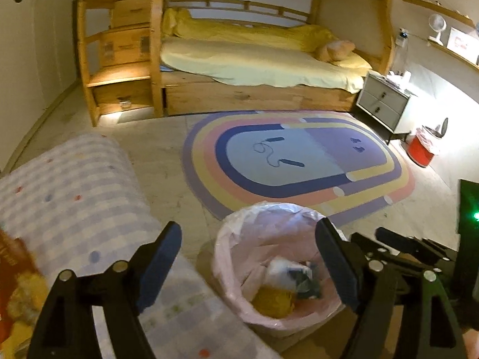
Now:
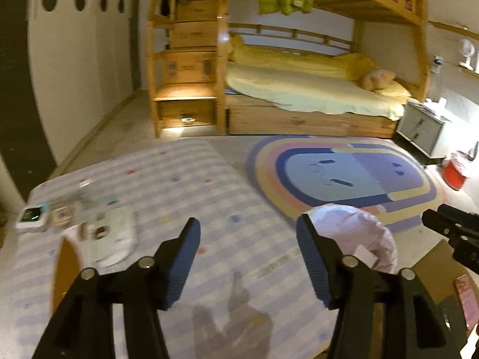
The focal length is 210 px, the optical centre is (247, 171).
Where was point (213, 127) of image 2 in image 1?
[151, 109]
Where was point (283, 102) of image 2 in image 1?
[224, 77]
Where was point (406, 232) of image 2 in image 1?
[369, 217]
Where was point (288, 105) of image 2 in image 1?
[230, 80]
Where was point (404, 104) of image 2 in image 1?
[364, 77]
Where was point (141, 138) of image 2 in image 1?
[79, 129]
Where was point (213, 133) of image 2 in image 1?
[152, 115]
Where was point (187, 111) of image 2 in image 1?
[123, 94]
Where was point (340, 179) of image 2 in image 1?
[290, 159]
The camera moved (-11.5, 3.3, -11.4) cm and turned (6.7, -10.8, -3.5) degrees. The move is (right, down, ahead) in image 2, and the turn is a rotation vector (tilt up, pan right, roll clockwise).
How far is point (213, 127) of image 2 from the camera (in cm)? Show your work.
In image 1: (151, 109)
Lens distortion: too large to triangulate
Estimated depth ≈ 148.8 cm
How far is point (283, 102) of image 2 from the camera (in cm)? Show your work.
In image 1: (224, 77)
Lens distortion: too large to triangulate
Estimated depth ≈ 129.4 cm
